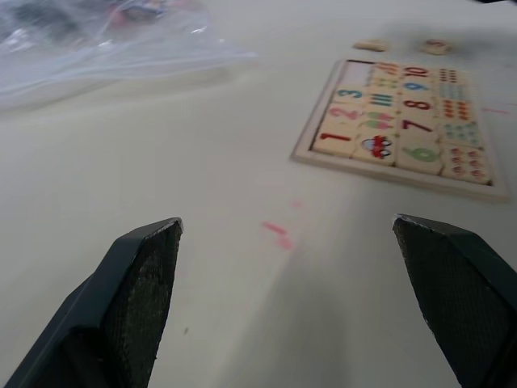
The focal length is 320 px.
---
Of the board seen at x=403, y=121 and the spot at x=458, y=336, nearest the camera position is the spot at x=458, y=336.
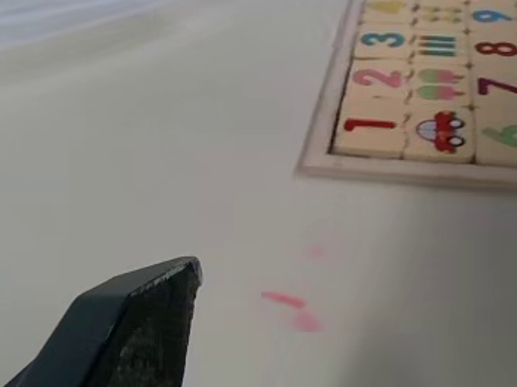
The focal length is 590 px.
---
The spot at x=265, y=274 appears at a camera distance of 18.7 centimeters.
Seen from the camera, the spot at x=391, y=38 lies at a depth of 29.2 centimeters.
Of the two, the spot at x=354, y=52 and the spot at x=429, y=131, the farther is the spot at x=354, y=52.
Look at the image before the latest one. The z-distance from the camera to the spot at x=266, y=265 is 15.3 centimeters.
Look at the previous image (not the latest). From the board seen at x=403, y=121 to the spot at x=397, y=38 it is 22.8 centimeters.
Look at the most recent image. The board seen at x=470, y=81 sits 25.7 centimeters from the camera.
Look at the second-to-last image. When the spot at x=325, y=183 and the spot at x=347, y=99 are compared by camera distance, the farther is the spot at x=347, y=99.
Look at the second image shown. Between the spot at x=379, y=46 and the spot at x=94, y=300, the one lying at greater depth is the spot at x=379, y=46.
